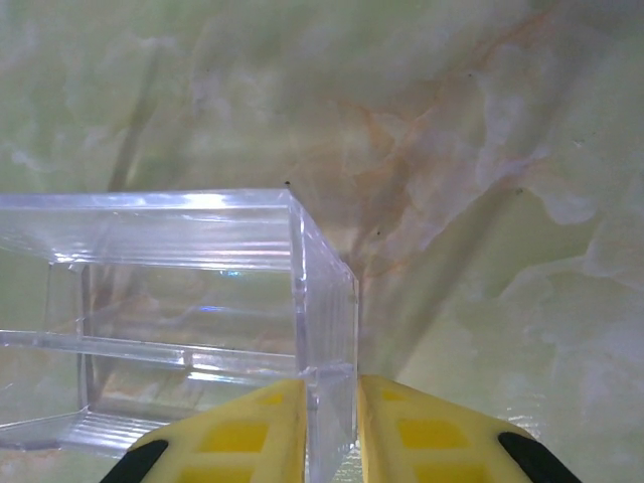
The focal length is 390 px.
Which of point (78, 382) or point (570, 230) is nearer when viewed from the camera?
point (570, 230)

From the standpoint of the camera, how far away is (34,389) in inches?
6.13

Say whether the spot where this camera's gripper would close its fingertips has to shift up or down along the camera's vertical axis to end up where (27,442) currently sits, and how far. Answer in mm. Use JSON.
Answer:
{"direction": "down", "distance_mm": 45}

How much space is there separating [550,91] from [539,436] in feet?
0.334

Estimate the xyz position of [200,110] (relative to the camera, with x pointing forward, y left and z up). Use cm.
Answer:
(13.2, 4.2, 4.5)

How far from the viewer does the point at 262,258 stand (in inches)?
5.16

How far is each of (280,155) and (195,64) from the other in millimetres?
43

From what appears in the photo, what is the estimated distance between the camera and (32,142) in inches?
5.80

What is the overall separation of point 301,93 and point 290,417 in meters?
0.096

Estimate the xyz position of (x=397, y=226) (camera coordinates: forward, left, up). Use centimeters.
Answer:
(12.1, -2.3, 0.5)

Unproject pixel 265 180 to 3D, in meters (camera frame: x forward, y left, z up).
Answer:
(0.129, 0.020, 0.020)

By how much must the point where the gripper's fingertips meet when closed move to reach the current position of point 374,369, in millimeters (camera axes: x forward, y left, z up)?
(33, -14, -5)

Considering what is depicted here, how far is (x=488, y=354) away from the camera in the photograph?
11.9cm

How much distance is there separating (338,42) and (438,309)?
88 mm

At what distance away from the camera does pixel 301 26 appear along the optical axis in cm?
12.3

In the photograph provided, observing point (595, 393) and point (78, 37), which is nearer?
point (595, 393)

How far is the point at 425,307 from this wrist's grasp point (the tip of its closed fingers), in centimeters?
4.4

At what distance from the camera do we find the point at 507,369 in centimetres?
11.8

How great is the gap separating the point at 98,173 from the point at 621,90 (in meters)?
0.169

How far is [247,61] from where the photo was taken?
0.128 metres

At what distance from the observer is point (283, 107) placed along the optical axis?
12.6cm

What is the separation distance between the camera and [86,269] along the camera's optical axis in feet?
0.480

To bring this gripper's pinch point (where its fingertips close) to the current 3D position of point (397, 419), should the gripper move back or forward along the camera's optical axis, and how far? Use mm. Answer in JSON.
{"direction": "back", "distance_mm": 23}

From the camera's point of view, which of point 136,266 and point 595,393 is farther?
point 136,266

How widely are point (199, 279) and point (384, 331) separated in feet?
0.216
